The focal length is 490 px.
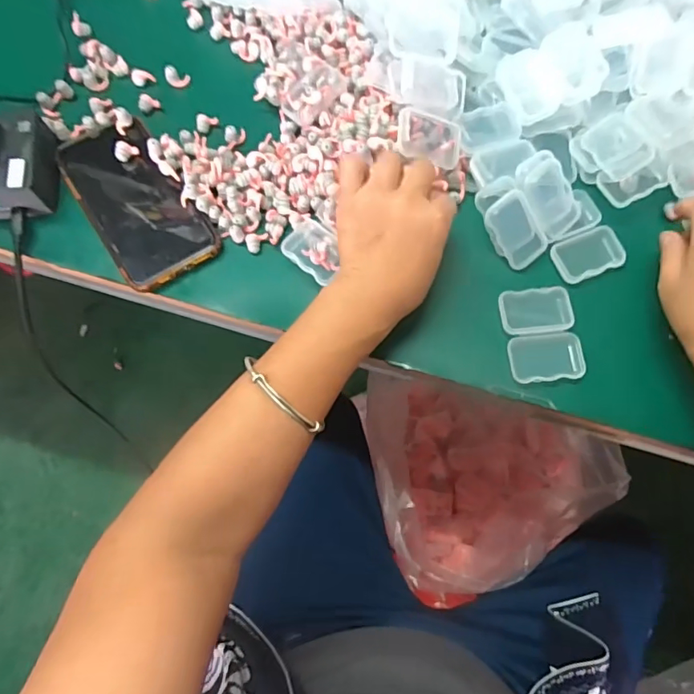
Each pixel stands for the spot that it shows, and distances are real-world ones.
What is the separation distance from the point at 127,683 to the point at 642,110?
0.52 m

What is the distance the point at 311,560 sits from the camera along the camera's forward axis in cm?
48.7

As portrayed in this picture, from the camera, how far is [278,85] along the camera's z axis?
0.46 metres

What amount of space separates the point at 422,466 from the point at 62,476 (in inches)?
34.38

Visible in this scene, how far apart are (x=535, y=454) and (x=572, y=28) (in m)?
0.56

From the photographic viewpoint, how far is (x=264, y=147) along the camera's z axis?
45.2 cm

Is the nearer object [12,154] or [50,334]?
[12,154]

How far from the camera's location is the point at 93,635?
0.694 ft

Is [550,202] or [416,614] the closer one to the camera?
[550,202]

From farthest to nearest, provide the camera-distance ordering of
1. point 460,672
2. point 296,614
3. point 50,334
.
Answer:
point 50,334 > point 296,614 > point 460,672

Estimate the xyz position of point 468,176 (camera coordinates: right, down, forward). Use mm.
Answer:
(104, -138, 426)

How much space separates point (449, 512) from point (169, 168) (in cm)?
57.4

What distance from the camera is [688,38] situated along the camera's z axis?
16.45 inches

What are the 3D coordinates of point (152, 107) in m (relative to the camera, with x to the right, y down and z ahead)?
(-0.165, -0.202, 0.474)

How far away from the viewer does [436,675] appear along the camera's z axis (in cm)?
35.4

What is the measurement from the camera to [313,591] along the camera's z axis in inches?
18.76

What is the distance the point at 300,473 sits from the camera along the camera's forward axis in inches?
20.28

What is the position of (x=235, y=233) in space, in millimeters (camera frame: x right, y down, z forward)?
(-87, -87, 419)

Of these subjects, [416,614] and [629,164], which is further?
[416,614]

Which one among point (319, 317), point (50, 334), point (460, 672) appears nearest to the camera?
point (319, 317)

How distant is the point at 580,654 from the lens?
397 millimetres

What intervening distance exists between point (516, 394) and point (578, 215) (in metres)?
0.16

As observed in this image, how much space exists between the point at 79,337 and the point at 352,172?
0.99 m
